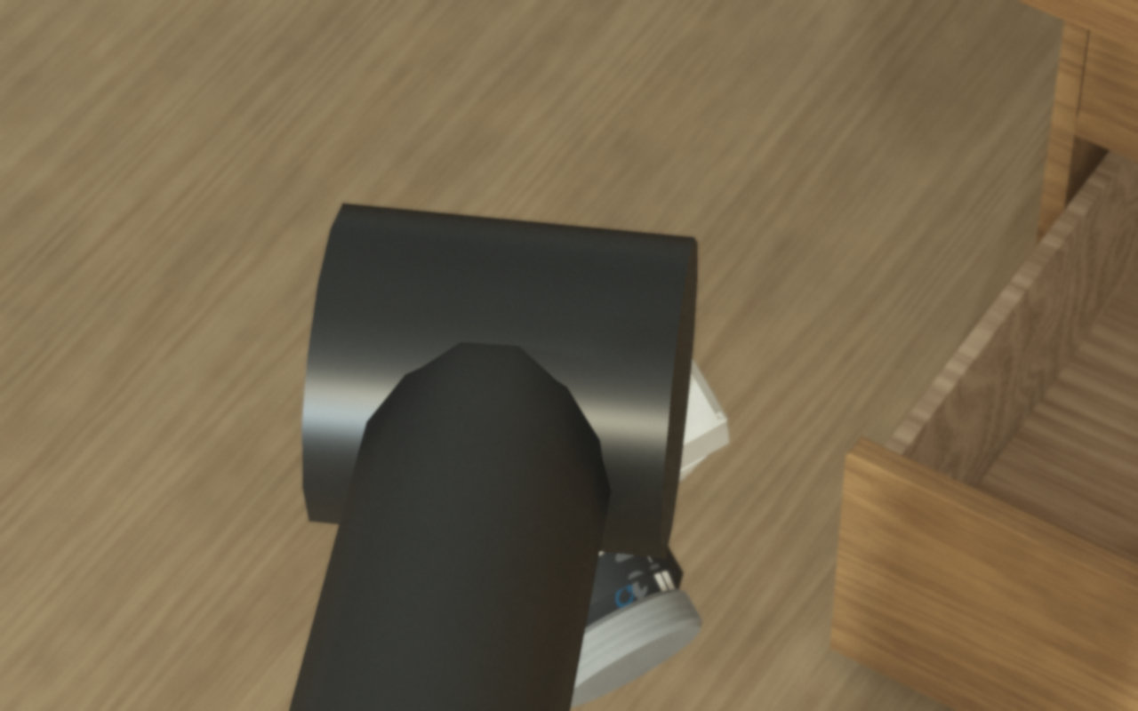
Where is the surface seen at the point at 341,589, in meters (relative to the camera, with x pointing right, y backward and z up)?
(-0.059, -1.056, -0.061)

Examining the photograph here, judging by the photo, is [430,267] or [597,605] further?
[597,605]

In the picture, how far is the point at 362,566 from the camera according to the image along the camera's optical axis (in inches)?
41.61

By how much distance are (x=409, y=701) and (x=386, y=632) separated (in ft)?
0.090

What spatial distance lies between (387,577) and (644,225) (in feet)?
2.667

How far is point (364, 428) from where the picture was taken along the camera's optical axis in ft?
3.702

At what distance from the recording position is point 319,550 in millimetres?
1720

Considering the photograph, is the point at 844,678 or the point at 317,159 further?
the point at 317,159

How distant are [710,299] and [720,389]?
0.054 m

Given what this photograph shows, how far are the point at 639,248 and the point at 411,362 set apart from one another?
0.244 ft

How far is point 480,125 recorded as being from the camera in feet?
6.202

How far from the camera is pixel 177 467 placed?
5.744 feet

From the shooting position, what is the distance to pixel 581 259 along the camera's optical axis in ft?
3.733

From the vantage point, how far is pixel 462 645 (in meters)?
1.025

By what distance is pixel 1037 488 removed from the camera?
1726 mm

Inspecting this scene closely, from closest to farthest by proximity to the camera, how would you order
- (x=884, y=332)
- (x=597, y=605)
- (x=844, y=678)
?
(x=597, y=605) < (x=844, y=678) < (x=884, y=332)

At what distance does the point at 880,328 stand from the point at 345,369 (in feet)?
2.327

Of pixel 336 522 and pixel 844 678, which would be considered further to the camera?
pixel 844 678

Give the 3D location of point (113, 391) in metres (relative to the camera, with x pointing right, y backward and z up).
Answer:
(-0.200, -1.780, -0.016)

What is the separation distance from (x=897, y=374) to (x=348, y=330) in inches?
27.23

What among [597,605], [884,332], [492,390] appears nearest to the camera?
[492,390]

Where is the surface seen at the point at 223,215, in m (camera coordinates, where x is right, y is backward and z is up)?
(-0.157, -1.851, 0.064)

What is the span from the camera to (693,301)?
46.53 inches
